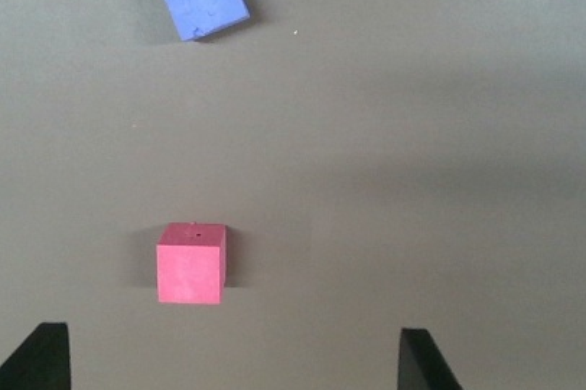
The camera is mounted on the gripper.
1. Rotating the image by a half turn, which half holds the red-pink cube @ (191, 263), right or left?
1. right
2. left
1.
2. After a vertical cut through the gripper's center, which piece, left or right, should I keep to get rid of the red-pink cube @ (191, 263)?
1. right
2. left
1.
